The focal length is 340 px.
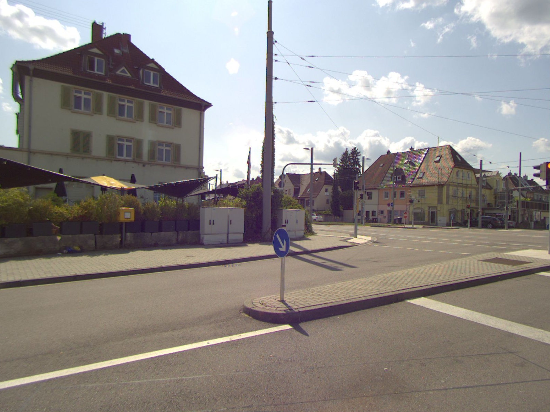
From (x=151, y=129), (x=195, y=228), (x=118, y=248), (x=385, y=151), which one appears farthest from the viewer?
(x=385, y=151)

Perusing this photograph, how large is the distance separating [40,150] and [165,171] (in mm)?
8835

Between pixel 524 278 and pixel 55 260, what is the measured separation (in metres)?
11.2

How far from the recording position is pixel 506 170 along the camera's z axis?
3068 inches

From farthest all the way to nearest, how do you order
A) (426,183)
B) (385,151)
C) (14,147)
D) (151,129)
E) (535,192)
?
(535,192) → (385,151) → (426,183) → (151,129) → (14,147)

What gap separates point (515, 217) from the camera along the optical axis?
53208 mm

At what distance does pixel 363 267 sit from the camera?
8.50 metres

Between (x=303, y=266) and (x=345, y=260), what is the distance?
1.75 metres

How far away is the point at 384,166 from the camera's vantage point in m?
63.9

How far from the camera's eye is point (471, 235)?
64.2 ft

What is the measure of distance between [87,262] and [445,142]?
5979 centimetres

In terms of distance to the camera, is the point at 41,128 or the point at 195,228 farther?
the point at 41,128

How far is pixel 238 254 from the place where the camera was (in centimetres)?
1049

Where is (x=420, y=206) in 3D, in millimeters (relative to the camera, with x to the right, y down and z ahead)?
(23316, 135, 55126)

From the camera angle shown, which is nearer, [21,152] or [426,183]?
[21,152]

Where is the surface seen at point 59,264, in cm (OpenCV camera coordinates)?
(-534, 140, 821)

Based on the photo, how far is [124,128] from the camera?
26263mm

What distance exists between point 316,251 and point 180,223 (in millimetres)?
5523

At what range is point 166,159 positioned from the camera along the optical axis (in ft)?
92.8

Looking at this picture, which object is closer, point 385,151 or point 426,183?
point 426,183

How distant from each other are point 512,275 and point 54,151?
26.8 meters

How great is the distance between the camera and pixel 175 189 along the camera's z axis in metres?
16.7

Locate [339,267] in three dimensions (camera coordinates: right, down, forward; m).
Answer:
(1.61, 1.49, 8.52)
